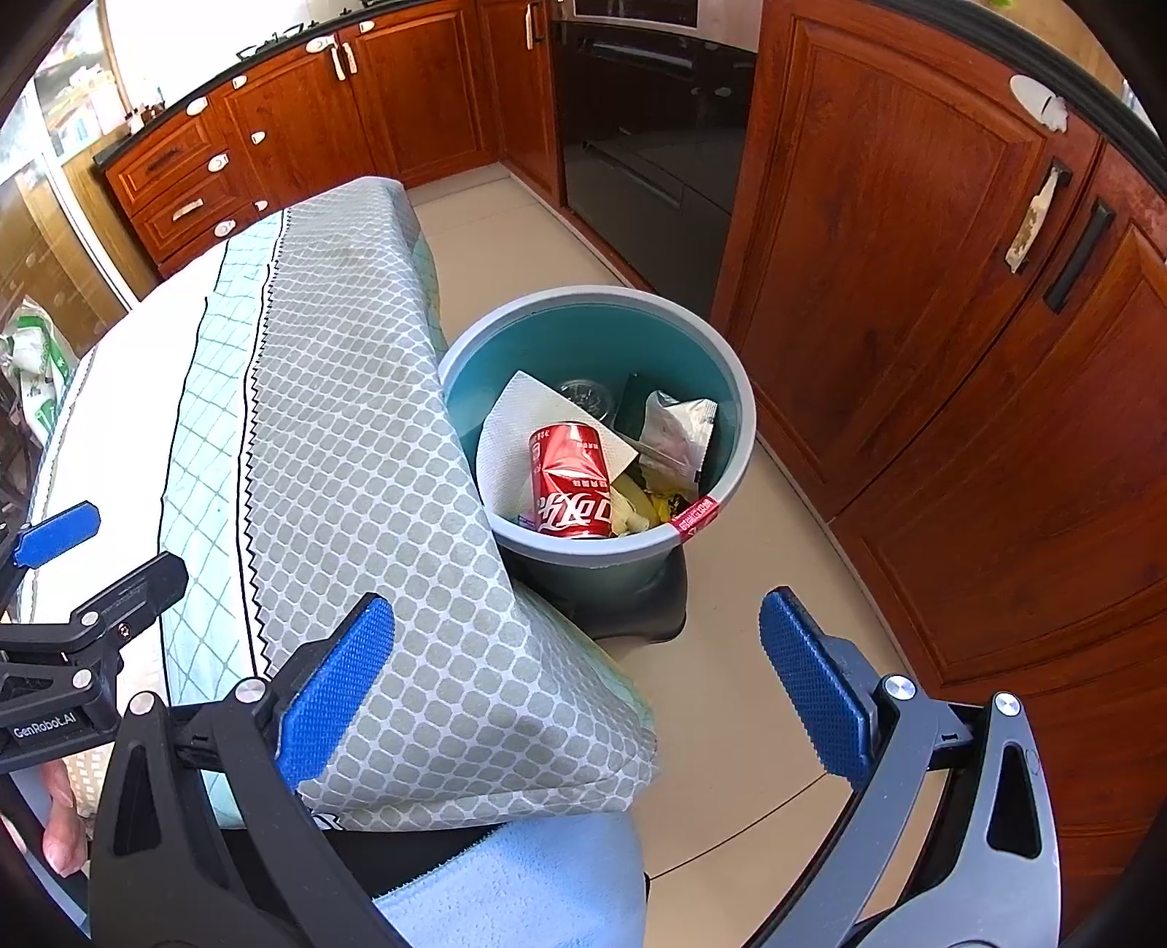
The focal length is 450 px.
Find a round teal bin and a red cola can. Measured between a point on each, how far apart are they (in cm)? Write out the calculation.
Round teal bin: pixel (605, 334), depth ≈ 38.7 cm
Red cola can: pixel (569, 472), depth ≈ 32.6 cm
Difference across the image ≈ 12.7 cm
Depth difference = 38.7 − 32.6 = 6.1 cm
Total distance = √(difference across the image² + depth difference²) = √(12.7² + 6.1²) = 14.1 cm
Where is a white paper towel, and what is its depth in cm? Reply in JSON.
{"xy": [529, 406], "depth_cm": 36.4}
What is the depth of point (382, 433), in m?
0.230
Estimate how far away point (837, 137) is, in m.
0.297
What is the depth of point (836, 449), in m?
0.538
